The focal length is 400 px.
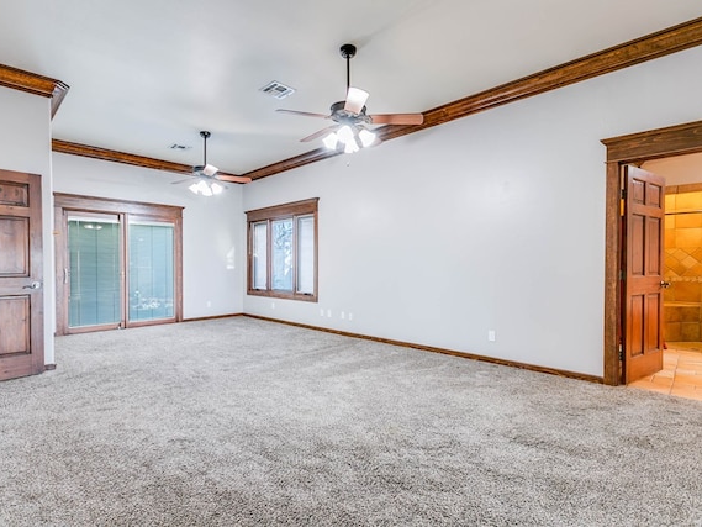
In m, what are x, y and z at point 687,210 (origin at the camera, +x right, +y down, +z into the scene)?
(5.33, -0.84, 6.46)

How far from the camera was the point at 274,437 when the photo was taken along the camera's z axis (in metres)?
2.77

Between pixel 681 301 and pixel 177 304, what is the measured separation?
8.97 m

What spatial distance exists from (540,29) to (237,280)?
7449 millimetres

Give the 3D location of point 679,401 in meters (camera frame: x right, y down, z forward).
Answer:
(2.86, 1.21, 3.56)

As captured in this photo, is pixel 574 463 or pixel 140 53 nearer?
pixel 574 463

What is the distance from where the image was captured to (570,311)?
4237 mm

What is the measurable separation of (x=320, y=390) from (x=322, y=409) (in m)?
0.49

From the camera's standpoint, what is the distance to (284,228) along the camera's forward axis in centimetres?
828

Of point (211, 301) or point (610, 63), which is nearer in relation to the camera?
point (610, 63)

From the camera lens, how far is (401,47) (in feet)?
12.2

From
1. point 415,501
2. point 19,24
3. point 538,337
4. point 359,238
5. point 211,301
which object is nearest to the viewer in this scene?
point 415,501

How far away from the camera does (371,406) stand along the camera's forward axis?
3.39m

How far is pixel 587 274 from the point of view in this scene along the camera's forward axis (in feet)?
13.5

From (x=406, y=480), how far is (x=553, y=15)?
143 inches

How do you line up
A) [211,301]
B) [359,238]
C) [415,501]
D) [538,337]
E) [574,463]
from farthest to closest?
[211,301] > [359,238] > [538,337] > [574,463] > [415,501]

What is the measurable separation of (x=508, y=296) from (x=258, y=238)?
5887mm

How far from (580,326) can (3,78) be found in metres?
6.48

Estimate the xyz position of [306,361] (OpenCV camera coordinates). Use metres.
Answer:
(-0.56, 1.21, 4.96)

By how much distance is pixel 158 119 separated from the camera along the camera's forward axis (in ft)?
18.0

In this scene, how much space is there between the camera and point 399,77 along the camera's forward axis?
4.32 m

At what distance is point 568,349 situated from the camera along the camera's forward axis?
425cm

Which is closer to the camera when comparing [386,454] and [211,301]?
[386,454]
